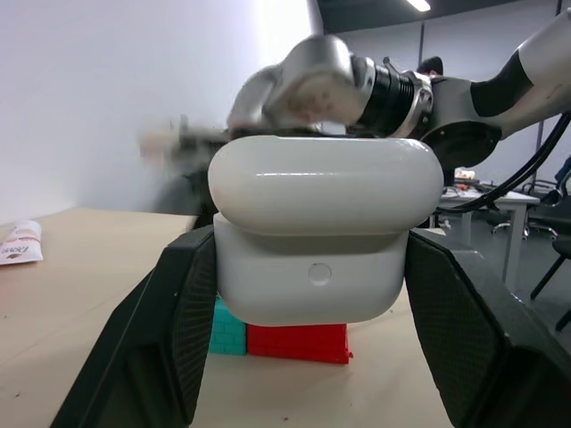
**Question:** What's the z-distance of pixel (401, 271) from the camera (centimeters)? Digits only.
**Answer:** 9.1

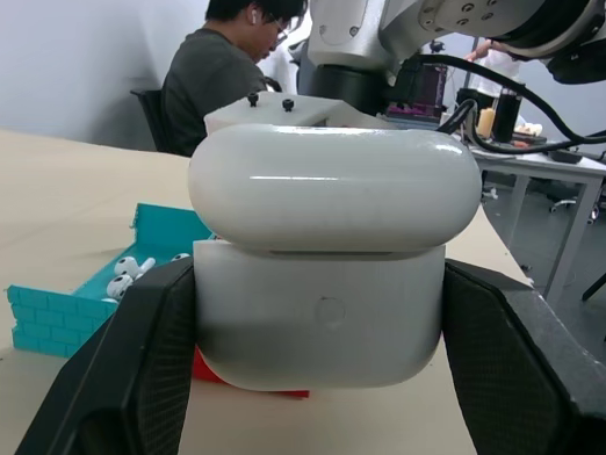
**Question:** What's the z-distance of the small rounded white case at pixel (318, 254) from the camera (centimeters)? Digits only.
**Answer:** 8.4

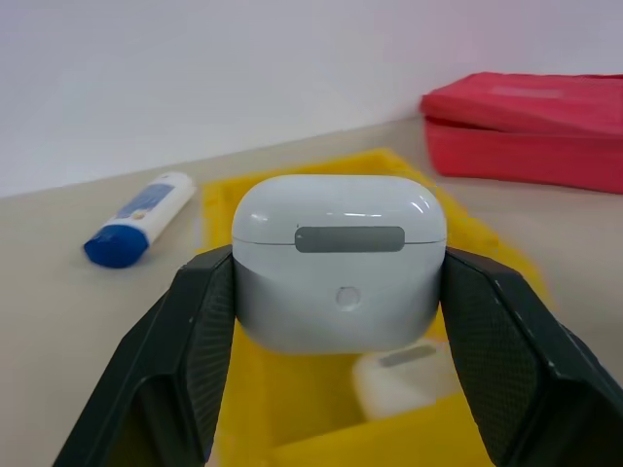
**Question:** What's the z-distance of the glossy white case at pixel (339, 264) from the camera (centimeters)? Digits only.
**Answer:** 8.6

